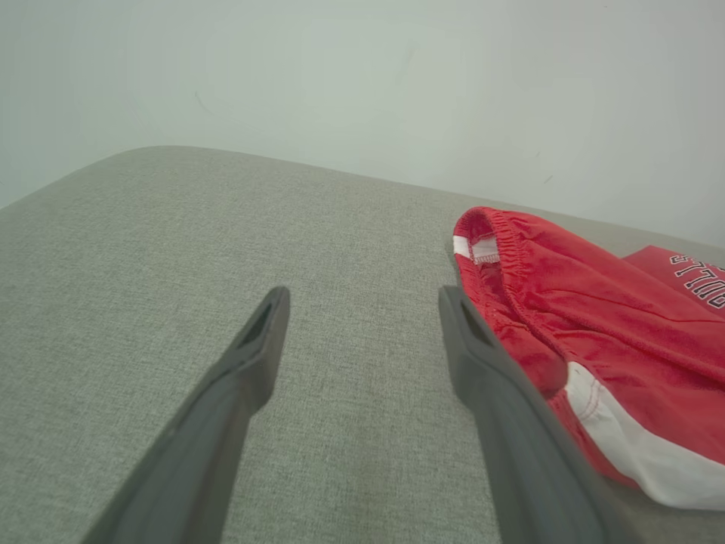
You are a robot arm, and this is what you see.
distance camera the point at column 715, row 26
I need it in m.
About 0.492m
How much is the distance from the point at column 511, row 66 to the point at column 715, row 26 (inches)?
About 11.2in
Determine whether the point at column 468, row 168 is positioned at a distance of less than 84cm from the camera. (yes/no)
Yes
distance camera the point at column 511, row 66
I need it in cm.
About 54.1cm
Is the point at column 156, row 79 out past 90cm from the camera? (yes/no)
No
